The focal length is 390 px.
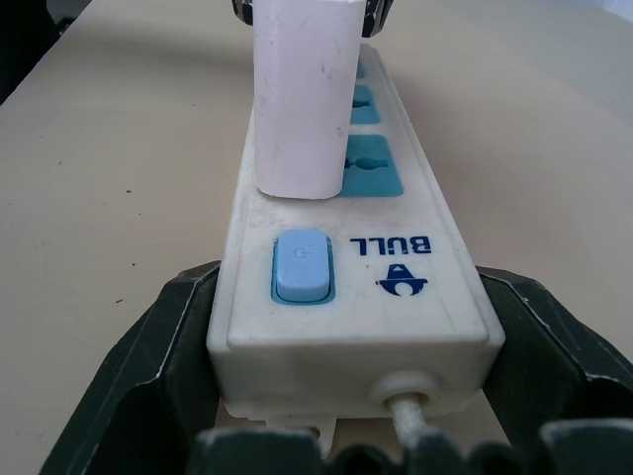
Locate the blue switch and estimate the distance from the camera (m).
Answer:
(300, 265), 0.077 m

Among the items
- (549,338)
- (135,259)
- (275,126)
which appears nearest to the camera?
(549,338)

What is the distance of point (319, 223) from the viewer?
90 mm

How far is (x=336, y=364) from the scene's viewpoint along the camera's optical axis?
0.232 feet

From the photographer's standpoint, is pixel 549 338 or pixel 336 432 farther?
pixel 336 432

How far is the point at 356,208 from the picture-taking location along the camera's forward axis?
0.094 m

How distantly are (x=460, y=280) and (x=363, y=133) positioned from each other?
0.062m

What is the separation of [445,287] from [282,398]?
3.9cm

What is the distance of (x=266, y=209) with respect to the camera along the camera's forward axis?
0.307 ft

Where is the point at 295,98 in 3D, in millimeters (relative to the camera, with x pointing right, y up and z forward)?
(-3, 29, 81)

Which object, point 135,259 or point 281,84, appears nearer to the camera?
point 281,84

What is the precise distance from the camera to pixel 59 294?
0.111 meters

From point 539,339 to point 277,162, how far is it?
62mm

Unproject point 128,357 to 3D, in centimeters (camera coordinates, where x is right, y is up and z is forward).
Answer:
(-2.9, -1.9, 6.1)

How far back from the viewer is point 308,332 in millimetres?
69

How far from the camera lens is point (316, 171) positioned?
90 mm

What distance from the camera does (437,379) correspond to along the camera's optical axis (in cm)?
7.4
